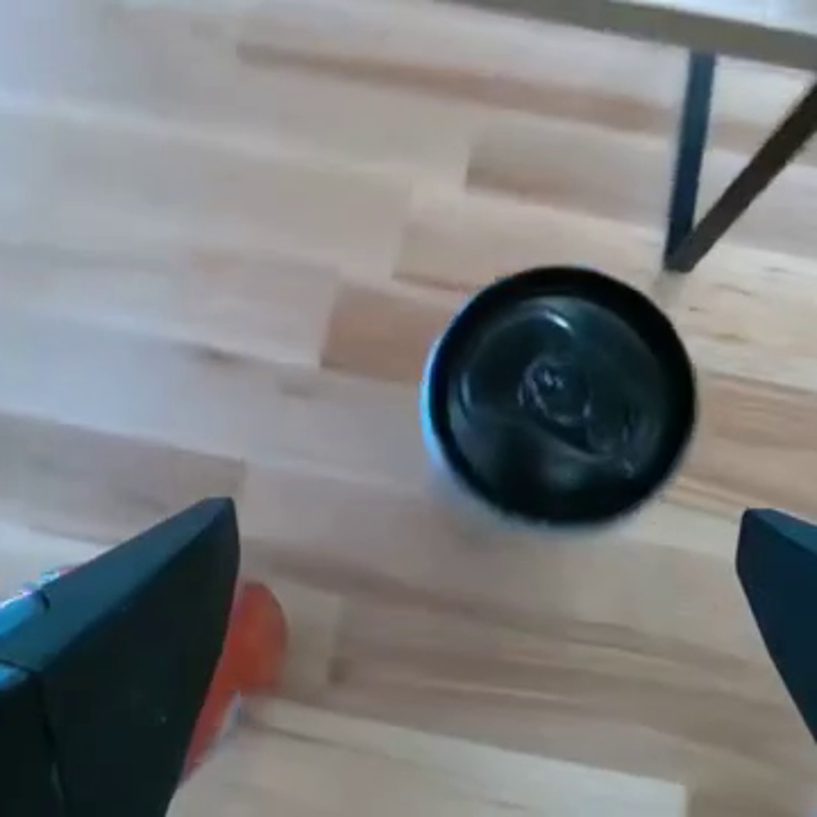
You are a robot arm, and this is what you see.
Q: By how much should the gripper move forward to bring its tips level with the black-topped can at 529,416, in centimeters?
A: 4 centimeters
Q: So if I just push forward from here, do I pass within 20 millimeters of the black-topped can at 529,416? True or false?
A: true
